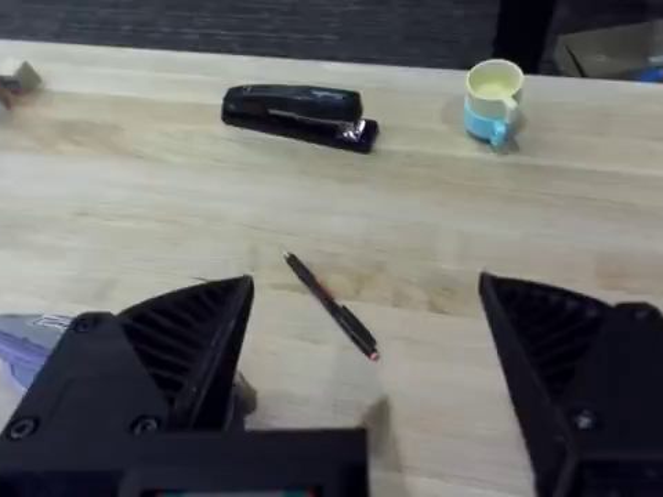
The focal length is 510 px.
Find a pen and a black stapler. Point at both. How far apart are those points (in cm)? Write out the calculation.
Pen: at (351, 326), depth ≈ 45.3 cm
Black stapler: at (312, 115), depth ≈ 54.4 cm
Gap across the image ≈ 21.7 cm
Depth gap = 54.4 - 45.3 = 9.1 cm
Straight-line distance = √(gap across the image² + depth gap²) = √(21.7² + 9.1²) = 23.5 cm
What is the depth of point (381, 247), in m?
0.50
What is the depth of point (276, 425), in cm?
42.5
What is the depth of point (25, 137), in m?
0.62
